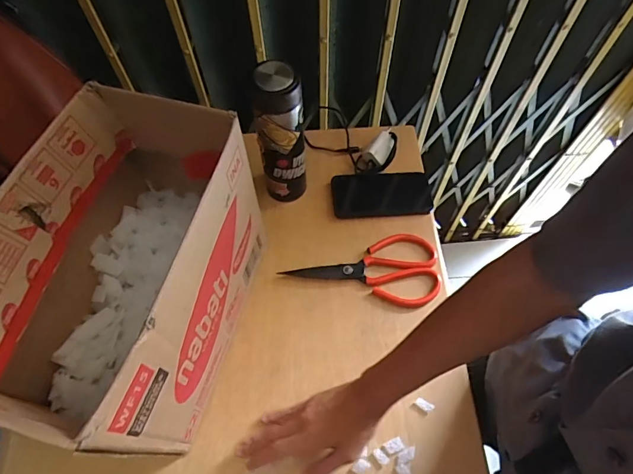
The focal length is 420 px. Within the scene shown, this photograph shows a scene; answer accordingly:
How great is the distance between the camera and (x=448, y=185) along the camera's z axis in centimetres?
121.6

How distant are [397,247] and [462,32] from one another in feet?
1.52

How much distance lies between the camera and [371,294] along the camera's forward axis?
1.977 feet

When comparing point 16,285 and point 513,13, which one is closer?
point 16,285

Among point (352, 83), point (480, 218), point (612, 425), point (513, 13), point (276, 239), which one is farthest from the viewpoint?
point (480, 218)

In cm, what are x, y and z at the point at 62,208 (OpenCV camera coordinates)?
(-25.9, -2.9, 43.3)

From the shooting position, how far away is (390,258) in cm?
62.6

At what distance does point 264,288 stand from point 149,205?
195mm

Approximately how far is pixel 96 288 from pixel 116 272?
35 millimetres

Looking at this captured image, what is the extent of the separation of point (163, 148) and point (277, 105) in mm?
140

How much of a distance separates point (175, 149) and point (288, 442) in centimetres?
34.9

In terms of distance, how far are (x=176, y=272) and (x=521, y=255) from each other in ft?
0.98

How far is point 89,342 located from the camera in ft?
1.61

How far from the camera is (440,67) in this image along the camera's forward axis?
0.82m

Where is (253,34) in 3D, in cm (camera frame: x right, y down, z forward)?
(-10.3, -33.3, 69.9)

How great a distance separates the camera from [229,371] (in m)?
0.55

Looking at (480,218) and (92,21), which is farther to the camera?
(480,218)

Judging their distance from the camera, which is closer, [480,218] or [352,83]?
[352,83]

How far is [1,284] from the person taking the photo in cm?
37.6

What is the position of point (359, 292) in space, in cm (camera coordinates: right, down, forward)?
(6.1, 8.0, 60.3)

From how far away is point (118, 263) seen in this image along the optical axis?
20.59 inches

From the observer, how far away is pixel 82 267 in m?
0.51

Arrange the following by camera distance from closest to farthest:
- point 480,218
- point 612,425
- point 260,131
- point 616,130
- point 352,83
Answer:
point 612,425 < point 260,131 < point 352,83 < point 616,130 < point 480,218
